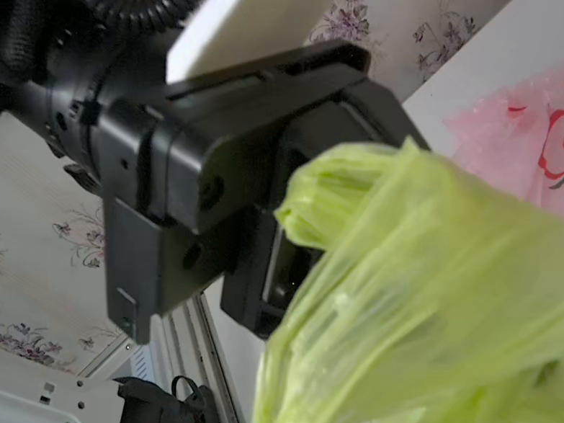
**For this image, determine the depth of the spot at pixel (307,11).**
Roughly 12.6 cm

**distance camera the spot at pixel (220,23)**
Roughly 11.1 cm

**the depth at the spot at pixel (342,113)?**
Roughly 12.2 cm

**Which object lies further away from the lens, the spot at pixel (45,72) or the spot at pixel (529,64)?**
The spot at pixel (529,64)

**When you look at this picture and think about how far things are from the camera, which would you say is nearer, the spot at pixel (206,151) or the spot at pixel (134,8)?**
The spot at pixel (206,151)

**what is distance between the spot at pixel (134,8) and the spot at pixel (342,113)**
Roughly 7.1 cm

